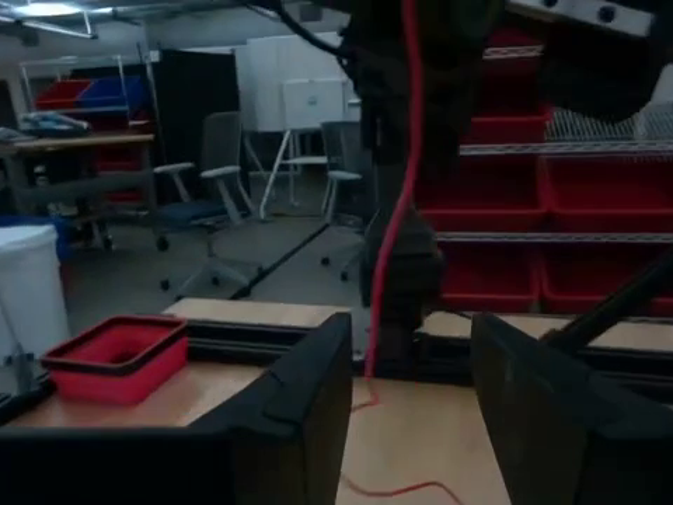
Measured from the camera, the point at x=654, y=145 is 1.50 meters away.
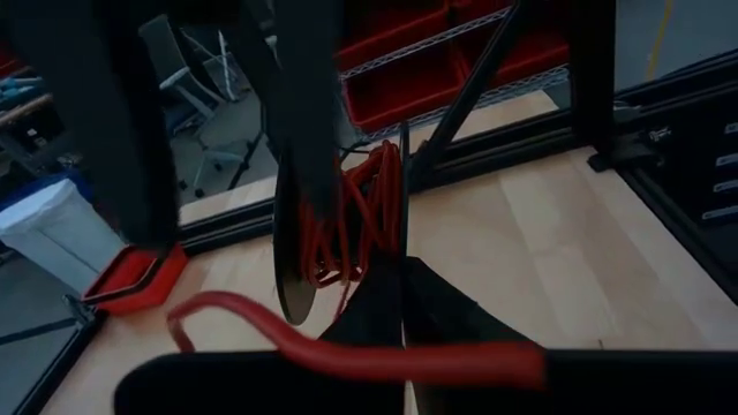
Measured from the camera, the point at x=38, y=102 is 2.83 meters away.
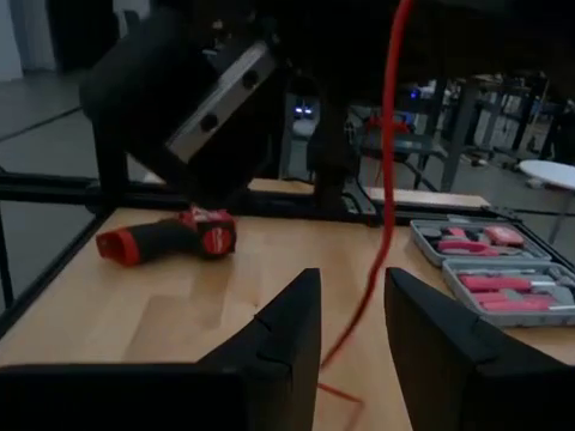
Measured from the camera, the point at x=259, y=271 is 0.53 meters away.
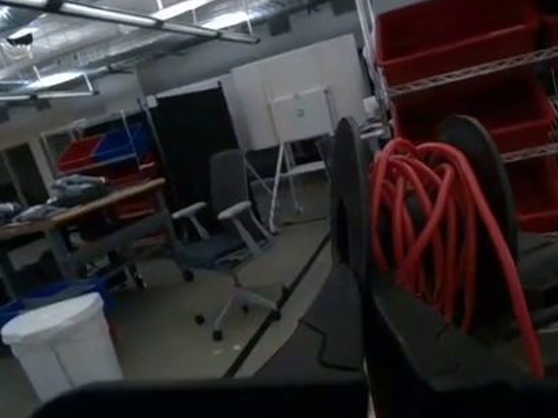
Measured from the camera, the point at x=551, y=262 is 0.30 meters away.
